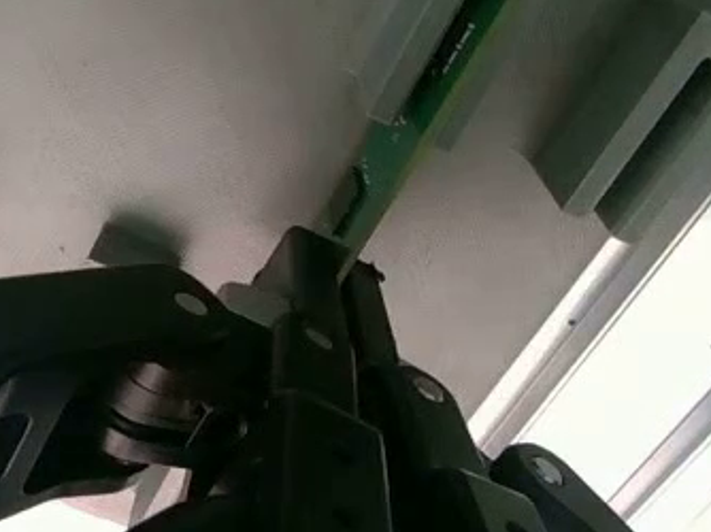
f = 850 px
Where along the depth axis is pixel [465, 201], counting from the camera?
Options: 4.4 in | 9.3 in | 6.4 in | 3.0 in
Answer: 6.4 in
Estimate the camera's range to pixel [135, 505].
Options: 7.7 in | 4.1 in
Answer: 7.7 in
Estimate the camera's range to pixel [439, 75].
Options: 5.1 in | 3.2 in
Answer: 5.1 in
How much is the distance from pixel [135, 505] to pixel [3, 405]?
Options: 14.1 in | 4.5 in | 8.0 in | 24.9 in
Answer: 4.5 in
Seen from the camera, which is farther off, pixel [616, 392] or pixel [3, 405]?
Options: pixel [616, 392] | pixel [3, 405]
Answer: pixel [616, 392]
